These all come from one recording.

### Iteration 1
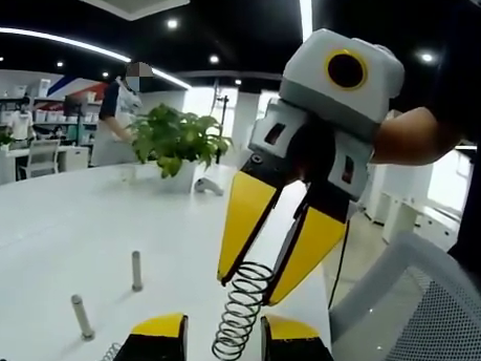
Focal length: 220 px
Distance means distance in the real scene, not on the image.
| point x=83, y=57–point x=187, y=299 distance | 565 cm |
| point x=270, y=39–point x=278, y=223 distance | 385 cm |

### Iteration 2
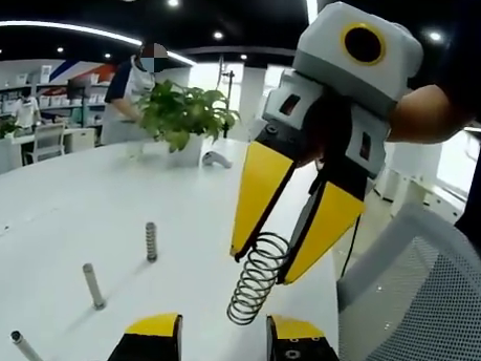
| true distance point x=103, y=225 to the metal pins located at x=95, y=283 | 20 cm |
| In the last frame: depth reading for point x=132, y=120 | 127 cm |

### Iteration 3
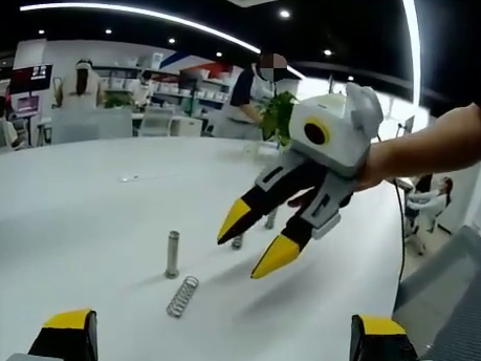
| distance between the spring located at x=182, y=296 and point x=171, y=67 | 543 cm |
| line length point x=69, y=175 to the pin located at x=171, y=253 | 44 cm |
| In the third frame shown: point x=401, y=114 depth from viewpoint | 398 cm |
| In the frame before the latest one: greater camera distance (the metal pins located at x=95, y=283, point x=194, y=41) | point x=194, y=41 |
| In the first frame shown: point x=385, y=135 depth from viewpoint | 25 cm |
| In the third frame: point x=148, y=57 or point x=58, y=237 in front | point x=58, y=237 |
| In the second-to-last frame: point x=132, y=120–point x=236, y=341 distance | 141 cm |
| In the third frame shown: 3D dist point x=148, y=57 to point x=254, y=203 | 536 cm |
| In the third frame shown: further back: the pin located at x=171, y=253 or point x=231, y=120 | point x=231, y=120 |
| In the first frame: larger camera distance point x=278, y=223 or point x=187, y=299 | point x=278, y=223 |
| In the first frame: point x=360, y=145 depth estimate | 14 cm |
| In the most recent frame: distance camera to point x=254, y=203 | 22 cm |
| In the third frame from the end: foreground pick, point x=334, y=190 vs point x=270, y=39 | point x=334, y=190 |
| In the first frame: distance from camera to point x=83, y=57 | 353 cm |
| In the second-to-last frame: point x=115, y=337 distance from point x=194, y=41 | 545 cm |
